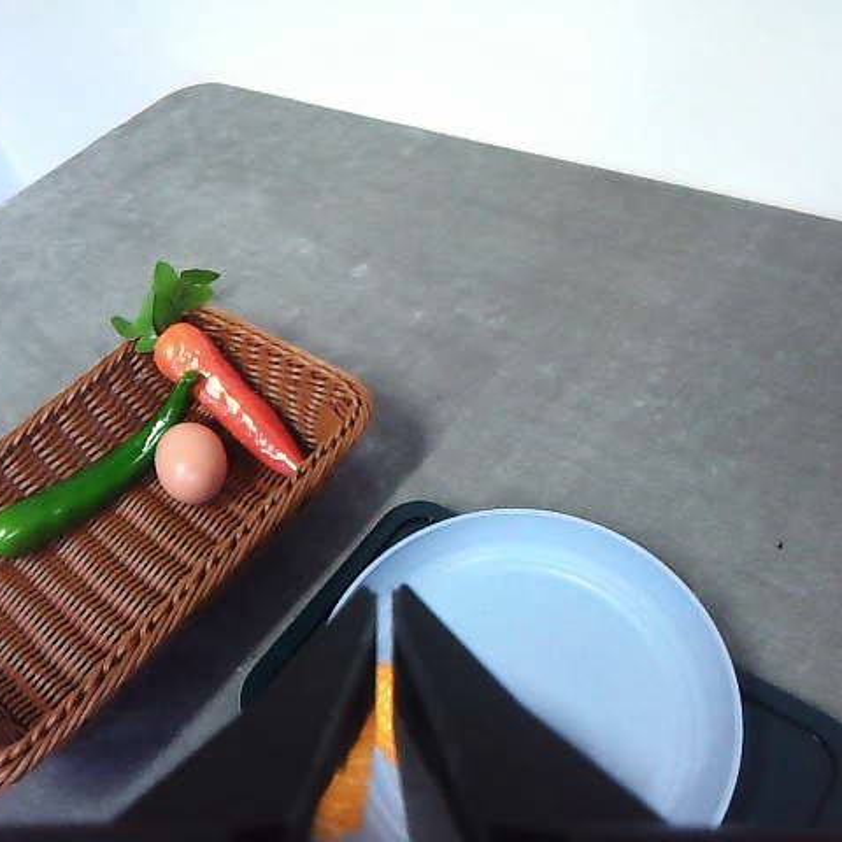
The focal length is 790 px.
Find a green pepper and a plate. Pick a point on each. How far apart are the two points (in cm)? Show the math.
Green pepper: pixel (44, 516), depth ≈ 48.4 cm
Plate: pixel (583, 623), depth ≈ 40.9 cm
Difference across the image ≈ 31.3 cm
Depth difference = 48.4 - 40.9 = 7.5 cm
Distance = √(difference across the image² + depth difference²) = √(31.3² + 7.5²) = 32.2 cm
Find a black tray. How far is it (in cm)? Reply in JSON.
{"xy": [806, 772], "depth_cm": 35.0}
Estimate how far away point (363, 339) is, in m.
0.595
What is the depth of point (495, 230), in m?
0.654
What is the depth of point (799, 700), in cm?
36.7
